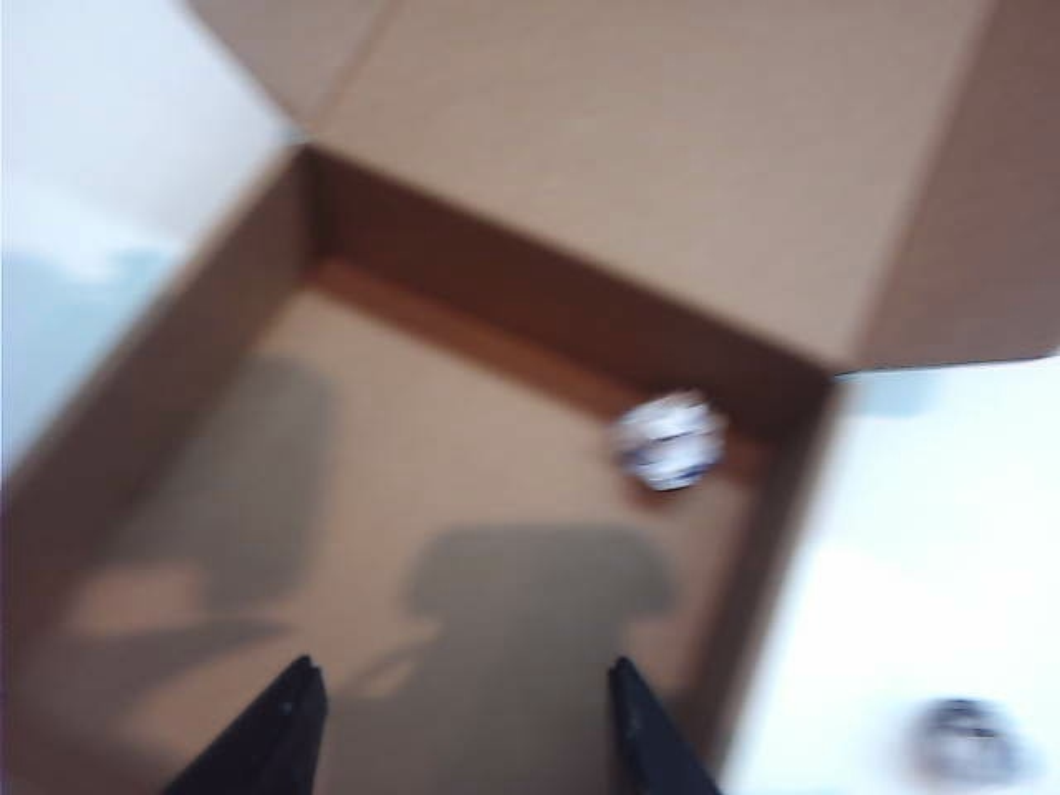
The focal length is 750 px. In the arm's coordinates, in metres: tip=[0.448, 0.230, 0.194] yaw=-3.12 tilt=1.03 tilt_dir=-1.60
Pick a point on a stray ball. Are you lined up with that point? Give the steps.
Stray ball: pixel (963, 731)
Where the gripper would land if it went straight down: (463, 744)
Error right in the picture ≈ 0.158 m
Error up in the picture ≈ 0.008 m
Picture right, in the arm's axes = (cos(yaw), sin(yaw)) = (cos(-3.12), sin(-3.12)) = (-1.000, -0.022)
Picture up, in the arm's axes = (-sin(yaw), cos(yaw)) = (0.022, -1.000)
Move = error right × picture right + error up × picture up = 0.158 × (-1.000, -0.022) + 0.008 × (0.022, -1.000) = (-0.158, -0.011) m
New position = tip + move = (0.448, 0.230) + (-0.158, -0.011) = (0.290, 0.219) m
Distance to move = √((-0.158)² + (-0.011)²) = 0.158 m
Lined up (within 0.02 m)? 0.158 ≥ 0.02, so no
